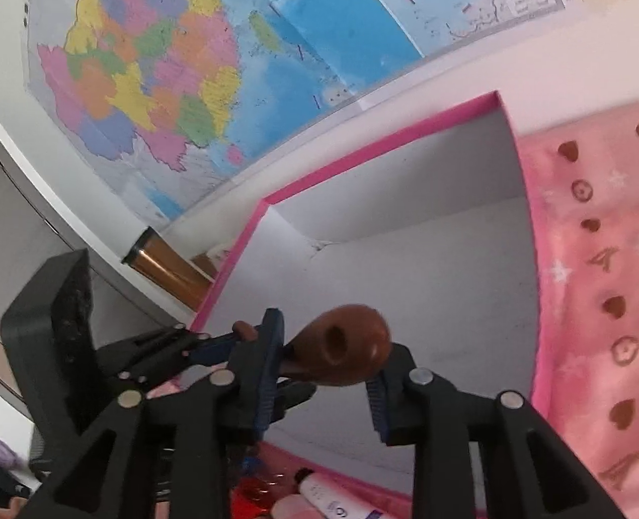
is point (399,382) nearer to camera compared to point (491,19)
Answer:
Yes
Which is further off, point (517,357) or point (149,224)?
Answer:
Point (149,224)
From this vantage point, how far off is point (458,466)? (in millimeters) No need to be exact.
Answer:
48 mm
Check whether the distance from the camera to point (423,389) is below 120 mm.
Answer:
Yes
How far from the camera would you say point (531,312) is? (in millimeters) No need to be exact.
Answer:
174 mm
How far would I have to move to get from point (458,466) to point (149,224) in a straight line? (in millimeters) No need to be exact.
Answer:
854 mm
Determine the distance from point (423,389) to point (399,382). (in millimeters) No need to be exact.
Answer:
8 mm
